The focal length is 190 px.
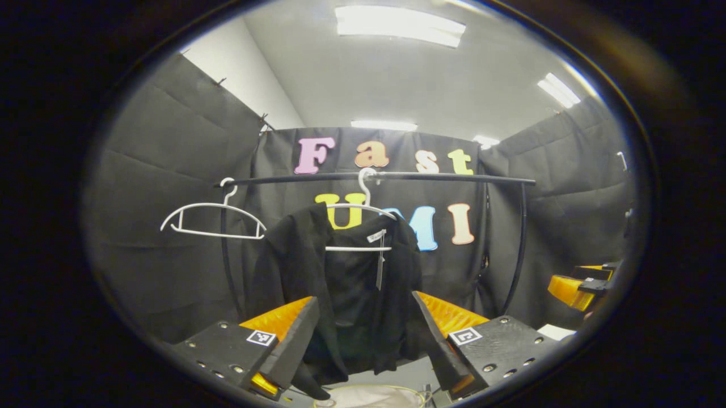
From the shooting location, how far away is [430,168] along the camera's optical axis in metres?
1.172

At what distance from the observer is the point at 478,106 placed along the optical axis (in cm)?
203.1

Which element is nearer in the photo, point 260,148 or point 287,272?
point 287,272

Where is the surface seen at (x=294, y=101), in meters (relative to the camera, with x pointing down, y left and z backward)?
(-1.951, 1.107, -2.318)

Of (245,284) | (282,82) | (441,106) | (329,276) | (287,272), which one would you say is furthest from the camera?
(441,106)

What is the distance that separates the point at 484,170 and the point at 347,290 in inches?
46.82

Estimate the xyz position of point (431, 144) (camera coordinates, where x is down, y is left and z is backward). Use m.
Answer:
(-0.522, -0.511, -1.199)

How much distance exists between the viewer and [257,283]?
0.234 m

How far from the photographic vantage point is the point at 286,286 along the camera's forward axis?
251 mm

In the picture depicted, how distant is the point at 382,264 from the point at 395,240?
72mm

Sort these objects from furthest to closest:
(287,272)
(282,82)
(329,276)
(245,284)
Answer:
(282,82)
(245,284)
(329,276)
(287,272)

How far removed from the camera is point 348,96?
7.555 feet

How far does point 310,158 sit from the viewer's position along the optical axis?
49.57 inches

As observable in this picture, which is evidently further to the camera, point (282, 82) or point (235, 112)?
point (282, 82)

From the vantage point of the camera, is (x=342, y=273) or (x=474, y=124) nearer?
(x=342, y=273)

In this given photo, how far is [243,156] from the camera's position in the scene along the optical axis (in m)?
1.112

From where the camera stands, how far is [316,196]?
1187mm

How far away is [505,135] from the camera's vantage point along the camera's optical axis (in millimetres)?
2539

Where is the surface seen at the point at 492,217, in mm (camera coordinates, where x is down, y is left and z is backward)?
(76, -824, -942)

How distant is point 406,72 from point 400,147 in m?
1.574

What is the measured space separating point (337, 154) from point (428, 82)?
1.942m

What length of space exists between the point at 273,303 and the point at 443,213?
1.084 m

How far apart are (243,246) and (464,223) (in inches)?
56.70
